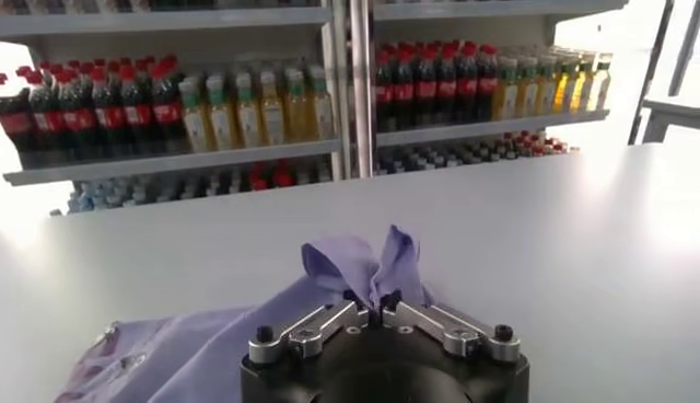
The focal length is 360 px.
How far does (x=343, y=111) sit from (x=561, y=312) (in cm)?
87.1

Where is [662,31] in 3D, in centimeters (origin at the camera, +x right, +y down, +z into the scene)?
(95.0, -53.2, 109.5)

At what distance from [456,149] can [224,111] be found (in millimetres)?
894

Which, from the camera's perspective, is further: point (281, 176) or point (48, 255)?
point (281, 176)

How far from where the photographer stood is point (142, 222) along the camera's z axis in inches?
19.11

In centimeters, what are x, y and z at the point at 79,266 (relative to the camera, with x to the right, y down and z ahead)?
(-30.8, 6.9, 39.9)

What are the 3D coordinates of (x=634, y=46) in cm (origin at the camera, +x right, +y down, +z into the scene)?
(98.7, -55.3, 124.5)

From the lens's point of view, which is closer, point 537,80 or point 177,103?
point 177,103

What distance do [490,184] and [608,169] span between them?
230 mm

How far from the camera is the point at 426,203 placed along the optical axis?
0.51 m

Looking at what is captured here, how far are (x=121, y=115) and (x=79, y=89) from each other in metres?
0.11

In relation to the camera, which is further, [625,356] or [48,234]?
[48,234]

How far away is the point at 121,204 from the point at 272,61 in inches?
26.21

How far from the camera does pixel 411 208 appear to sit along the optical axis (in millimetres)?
495

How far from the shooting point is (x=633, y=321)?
298 millimetres

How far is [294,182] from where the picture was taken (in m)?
1.22

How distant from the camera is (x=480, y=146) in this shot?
4.799 ft

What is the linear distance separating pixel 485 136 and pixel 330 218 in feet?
3.93

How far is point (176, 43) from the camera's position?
3.906 ft

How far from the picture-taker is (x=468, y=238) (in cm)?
42.1

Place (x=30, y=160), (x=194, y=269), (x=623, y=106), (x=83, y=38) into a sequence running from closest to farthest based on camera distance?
1. (x=194, y=269)
2. (x=30, y=160)
3. (x=83, y=38)
4. (x=623, y=106)

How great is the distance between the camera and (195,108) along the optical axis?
3.250 ft

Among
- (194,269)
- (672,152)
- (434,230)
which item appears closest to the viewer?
(194,269)
